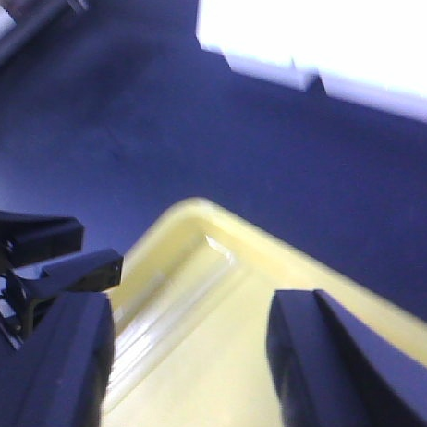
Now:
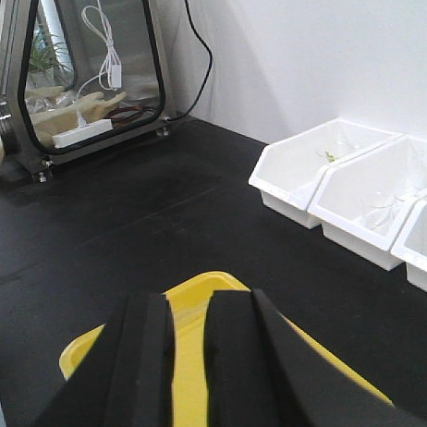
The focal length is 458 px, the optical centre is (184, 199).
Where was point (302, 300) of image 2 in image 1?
[322, 210]
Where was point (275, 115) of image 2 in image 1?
out of view
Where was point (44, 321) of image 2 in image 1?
out of view
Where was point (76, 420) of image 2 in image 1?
on the gripper
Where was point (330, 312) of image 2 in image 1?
[368, 220]
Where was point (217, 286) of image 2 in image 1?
[196, 223]
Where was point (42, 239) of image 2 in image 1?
out of view
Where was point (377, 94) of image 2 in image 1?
out of view
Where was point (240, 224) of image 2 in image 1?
[207, 110]
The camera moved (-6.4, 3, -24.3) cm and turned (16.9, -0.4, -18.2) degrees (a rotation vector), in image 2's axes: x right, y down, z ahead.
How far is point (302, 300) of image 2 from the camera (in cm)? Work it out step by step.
In image 1: (322, 210)
Lens distortion: small
Without the rotation = (322, 210) rotated by (-16.9, 0.4, 18.2) degrees = (301, 396)
Parallax in y = 396 - 300 = 96 px
Pixels from centre = 396 - 199 = 197 px
Depth = (focal length × move down - pixels from centre × move ahead) / parallax = (458 × 3 - 197 × (-24.3)) / 96 = (1374 - (-4787.1)) / 96 = 6161.1 / 96 = 64.2 cm
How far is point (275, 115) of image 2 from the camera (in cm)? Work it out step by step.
In image 1: out of view, so can't triangulate
Depth by eye ≈ 111.1 cm
